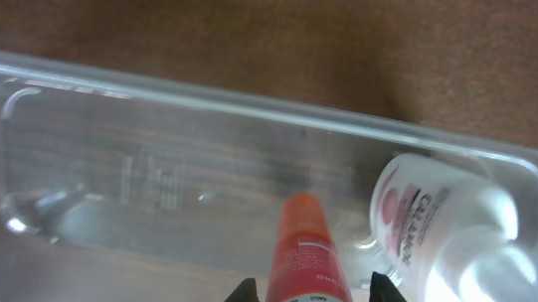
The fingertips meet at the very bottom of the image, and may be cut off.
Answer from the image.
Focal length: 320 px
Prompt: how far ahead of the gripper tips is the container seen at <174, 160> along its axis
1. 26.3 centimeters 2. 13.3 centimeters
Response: 2

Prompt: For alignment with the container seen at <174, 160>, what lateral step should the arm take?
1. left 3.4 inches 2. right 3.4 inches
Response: 1

